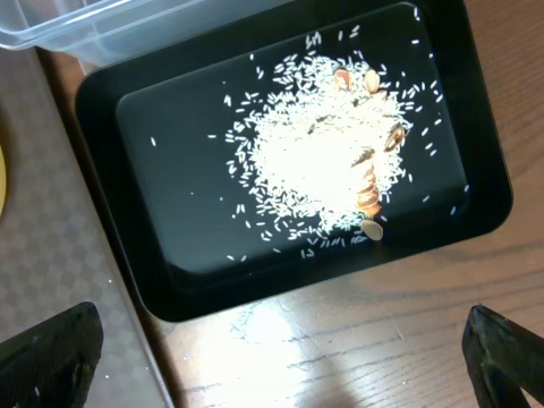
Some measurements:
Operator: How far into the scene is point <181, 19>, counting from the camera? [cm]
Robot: 22.7 centimetres
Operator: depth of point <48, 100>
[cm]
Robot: 29.5 centimetres
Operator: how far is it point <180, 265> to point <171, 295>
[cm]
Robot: 2.4 centimetres
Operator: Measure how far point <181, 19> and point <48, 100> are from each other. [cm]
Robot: 14.4 centimetres
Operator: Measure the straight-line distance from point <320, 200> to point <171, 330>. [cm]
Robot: 16.8 centimetres
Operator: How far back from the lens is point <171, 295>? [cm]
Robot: 29.9 centimetres
